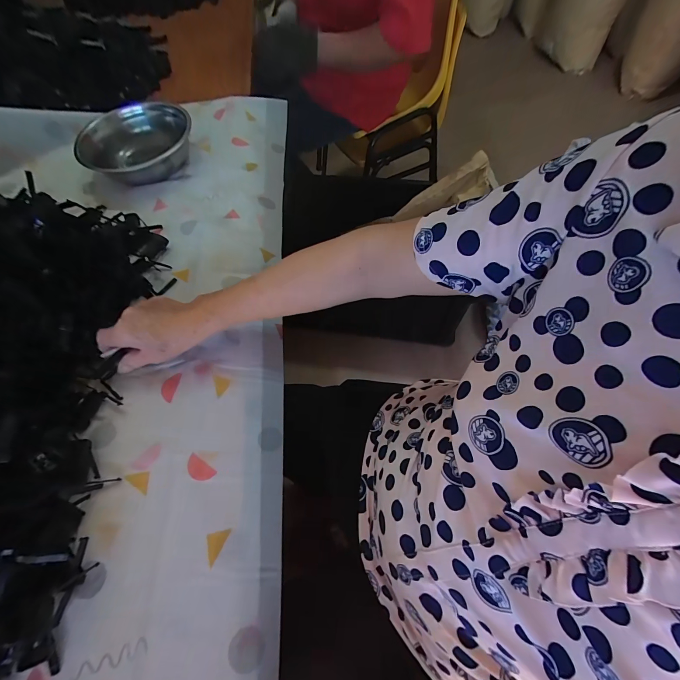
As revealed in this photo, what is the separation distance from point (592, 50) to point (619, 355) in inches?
81.43

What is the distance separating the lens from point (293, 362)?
1.015 m

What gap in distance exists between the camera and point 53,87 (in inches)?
26.46

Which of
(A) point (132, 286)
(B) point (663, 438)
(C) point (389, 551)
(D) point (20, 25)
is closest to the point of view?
(B) point (663, 438)

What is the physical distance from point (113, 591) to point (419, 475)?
0.320 metres

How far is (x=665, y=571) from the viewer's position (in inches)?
5.97

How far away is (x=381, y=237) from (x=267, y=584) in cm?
37.1

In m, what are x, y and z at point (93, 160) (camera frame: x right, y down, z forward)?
(-0.438, -0.319, 0.547)

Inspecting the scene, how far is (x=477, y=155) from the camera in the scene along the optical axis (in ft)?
2.683

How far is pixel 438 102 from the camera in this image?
0.910 metres

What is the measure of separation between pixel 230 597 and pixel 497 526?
25.5 cm

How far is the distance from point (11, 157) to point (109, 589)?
2.521 feet

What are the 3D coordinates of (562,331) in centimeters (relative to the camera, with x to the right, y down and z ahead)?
(15.1, -0.5, 20.9)

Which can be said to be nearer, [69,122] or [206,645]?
[206,645]

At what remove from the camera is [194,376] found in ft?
1.311

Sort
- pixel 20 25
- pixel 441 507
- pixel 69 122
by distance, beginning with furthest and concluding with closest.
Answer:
pixel 20 25, pixel 69 122, pixel 441 507

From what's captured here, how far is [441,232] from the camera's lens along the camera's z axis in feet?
0.865

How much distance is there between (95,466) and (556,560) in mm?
445

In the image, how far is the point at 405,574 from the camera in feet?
0.946

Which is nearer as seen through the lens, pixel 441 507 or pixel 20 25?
pixel 441 507

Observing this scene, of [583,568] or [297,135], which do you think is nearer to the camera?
[583,568]

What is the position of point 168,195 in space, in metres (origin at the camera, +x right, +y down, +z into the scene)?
(-0.307, -0.259, 0.552)

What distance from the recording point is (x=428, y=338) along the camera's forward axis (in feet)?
3.394
